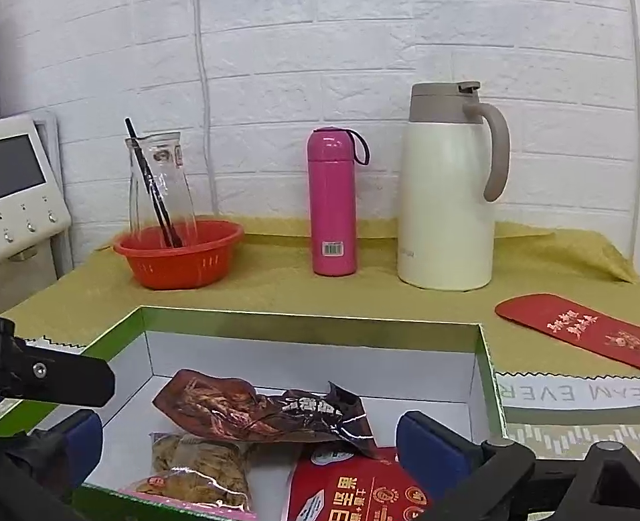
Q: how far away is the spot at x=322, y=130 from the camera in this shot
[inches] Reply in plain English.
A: From where the picture was taken, the spot at x=322, y=130 is about 26.0 inches away.
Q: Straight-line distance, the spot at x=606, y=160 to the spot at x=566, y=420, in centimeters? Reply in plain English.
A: The Euclidean distance from the spot at x=606, y=160 to the spot at x=566, y=420 measures 47.5 centimeters.
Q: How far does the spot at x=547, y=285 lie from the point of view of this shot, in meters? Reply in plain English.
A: The estimated depth of the spot at x=547, y=285 from the camera is 0.618 meters.
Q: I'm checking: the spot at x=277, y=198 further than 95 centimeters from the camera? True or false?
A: false
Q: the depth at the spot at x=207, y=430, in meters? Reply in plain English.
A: The distance between the lens and the spot at x=207, y=430 is 0.285 meters.
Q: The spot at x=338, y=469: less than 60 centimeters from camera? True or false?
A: true
